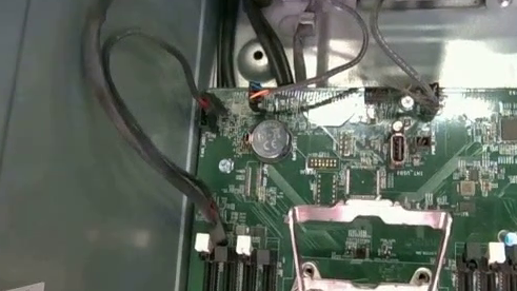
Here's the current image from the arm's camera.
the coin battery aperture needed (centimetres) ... 2.1
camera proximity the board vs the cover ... cover
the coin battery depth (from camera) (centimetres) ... 21.7
